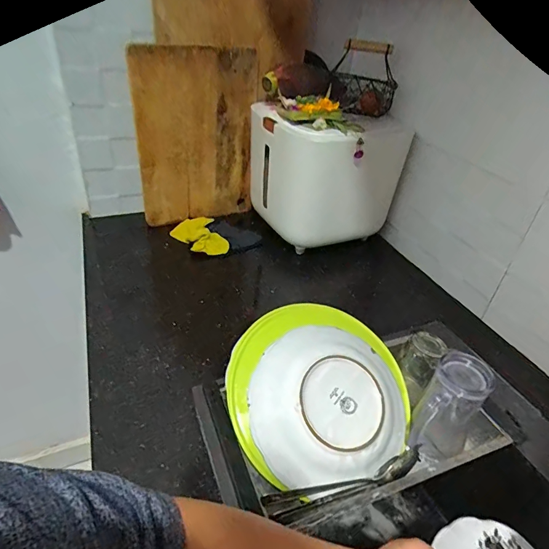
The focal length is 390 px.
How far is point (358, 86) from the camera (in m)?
0.721
